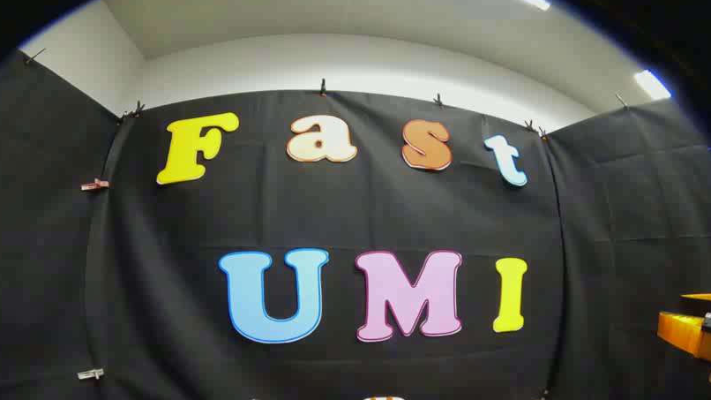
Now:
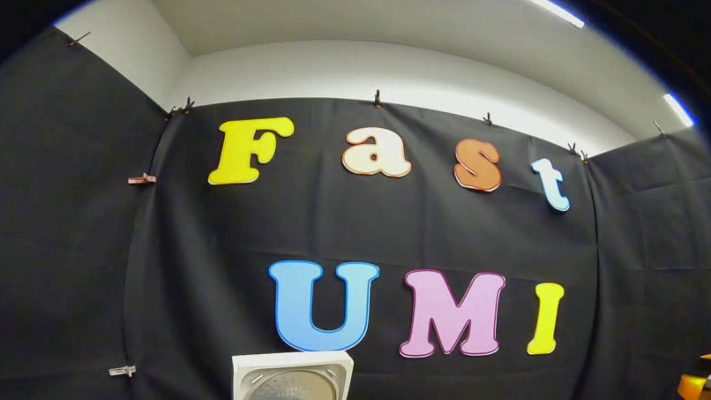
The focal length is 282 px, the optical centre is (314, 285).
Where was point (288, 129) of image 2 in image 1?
[233, 124]
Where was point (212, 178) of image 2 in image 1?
[160, 178]
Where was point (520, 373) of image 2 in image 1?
[488, 352]
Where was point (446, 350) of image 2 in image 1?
[406, 332]
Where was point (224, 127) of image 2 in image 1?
[171, 127]
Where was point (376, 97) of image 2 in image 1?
[321, 86]
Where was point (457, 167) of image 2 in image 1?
[405, 148]
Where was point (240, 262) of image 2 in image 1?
[192, 258]
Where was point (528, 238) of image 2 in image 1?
[485, 215]
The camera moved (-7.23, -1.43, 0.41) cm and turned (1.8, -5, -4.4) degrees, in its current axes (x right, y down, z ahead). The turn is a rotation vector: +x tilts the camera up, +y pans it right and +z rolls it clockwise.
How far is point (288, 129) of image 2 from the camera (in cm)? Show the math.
Same point in image 1: (233, 124)
Lens distortion: too large to triangulate
Depth: about 87.2 cm
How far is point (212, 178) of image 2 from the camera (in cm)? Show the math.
Same point in image 1: (160, 178)
Lens distortion: too large to triangulate
Depth: about 86.8 cm
